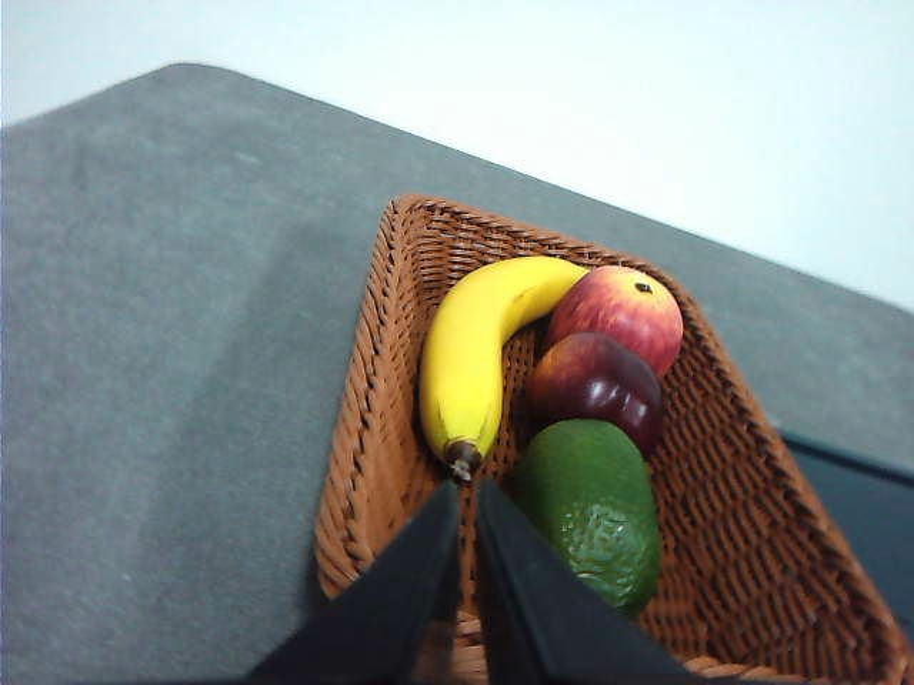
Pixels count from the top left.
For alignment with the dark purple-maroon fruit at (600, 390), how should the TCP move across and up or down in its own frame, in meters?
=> right by 0.058, down by 0.048
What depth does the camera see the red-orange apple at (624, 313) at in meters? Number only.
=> 0.331
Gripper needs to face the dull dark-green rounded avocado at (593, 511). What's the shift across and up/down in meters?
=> right by 0.042, down by 0.060
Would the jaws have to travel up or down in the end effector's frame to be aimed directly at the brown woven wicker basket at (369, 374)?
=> down
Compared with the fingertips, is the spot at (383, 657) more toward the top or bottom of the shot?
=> Bottom.
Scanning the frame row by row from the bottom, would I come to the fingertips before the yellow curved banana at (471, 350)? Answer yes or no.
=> Yes.
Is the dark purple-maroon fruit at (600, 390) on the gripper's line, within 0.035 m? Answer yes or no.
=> No.
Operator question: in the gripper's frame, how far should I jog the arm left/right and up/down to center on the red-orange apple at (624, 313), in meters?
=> right by 0.079, down by 0.031
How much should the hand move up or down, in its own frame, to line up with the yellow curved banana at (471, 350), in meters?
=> down by 0.034
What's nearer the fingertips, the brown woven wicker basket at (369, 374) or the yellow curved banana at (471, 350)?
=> brown woven wicker basket
